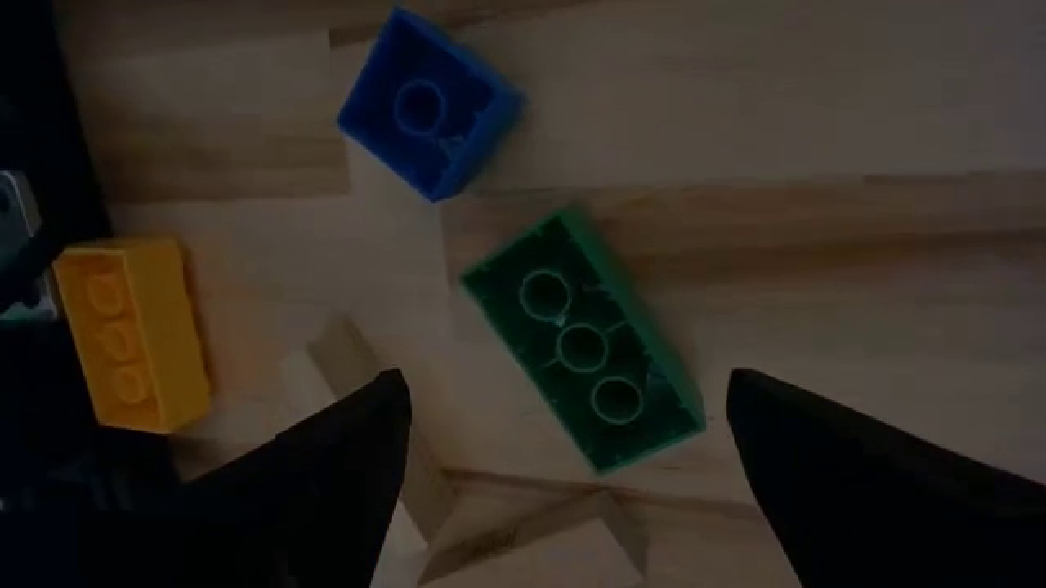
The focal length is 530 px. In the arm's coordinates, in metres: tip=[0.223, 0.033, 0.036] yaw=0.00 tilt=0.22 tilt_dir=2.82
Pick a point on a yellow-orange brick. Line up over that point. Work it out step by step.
Yellow-orange brick: pixel (121, 275)
Going straight down, the gripper lands at: (587, 350)
Offset right in the picture ≈ -0.154 m
Offset up in the picture ≈ 0.009 m
Picture right, in the arm's axes = (cos(yaw), sin(yaw)) = (cos(0.00), sin(0.00)) = (1.000, 0.000)
Picture up, in the arm's axes = (-sin(yaw), cos(yaw)) = (0.000, 1.000)
Move = offset right × picture right + offset up × picture up = -0.154 × (1.000, 0.000) + 0.009 × (0.000, 1.000) = (-0.154, 0.009) m
Target = tip + move = (0.223, 0.033) + (-0.154, 0.009) = (0.069, 0.042) m
Distance to move = √((-0.154)² + 0.009²) = 0.154 m
Lined up before moving (within 0.02 m)? 0.154 ≥ 0.02, so no
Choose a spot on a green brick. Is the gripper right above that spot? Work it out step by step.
Green brick: pixel (549, 288)
Going straight down, the gripper lands at: (587, 350)
Offset right in the picture ≈ -0.011 m
Offset up in the picture ≈ 0.015 m
Picture right, in the arm's axes = (cos(yaw), sin(yaw)) = (cos(0.00), sin(0.00)) = (1.000, 0.000)
Picture up, in the arm's axes = (-sin(yaw), cos(yaw)) = (0.000, 1.000)
Move = offset right × picture right + offset up × picture up = -0.011 × (1.000, 0.000) + 0.015 × (0.000, 1.000) = (-0.011, 0.015) m
Target = tip + move = (0.223, 0.033) + (-0.011, 0.015) = (0.212, 0.048) m
Distance to move = √((-0.011)² + 0.015²) = 0.019 m
Lined up (within 0.02 m)? 0.019 < 0.02, so yes
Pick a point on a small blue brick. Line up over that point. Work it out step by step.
Small blue brick: pixel (430, 111)
Going straight down, the gripper lands at: (587, 350)
Offset right in the picture ≈ -0.041 m
Offset up in the picture ≈ 0.057 m
Picture right, in the arm's axes = (cos(yaw), sin(yaw)) = (cos(0.00), sin(0.00)) = (1.000, 0.000)
Picture up, in the arm's axes = (-sin(yaw), cos(yaw)) = (0.000, 1.000)
Move = offset right × picture right + offset up × picture up = -0.041 × (1.000, 0.000) + 0.057 × (0.000, 1.000) = (-0.041, 0.057) m
Target = tip + move = (0.223, 0.033) + (-0.041, 0.057) = (0.182, 0.090) m
Distance to move = √((-0.041)² + 0.057²) = 0.070 m
Lined up before moving (within 0.02 m)? 0.070 ≥ 0.02, so no
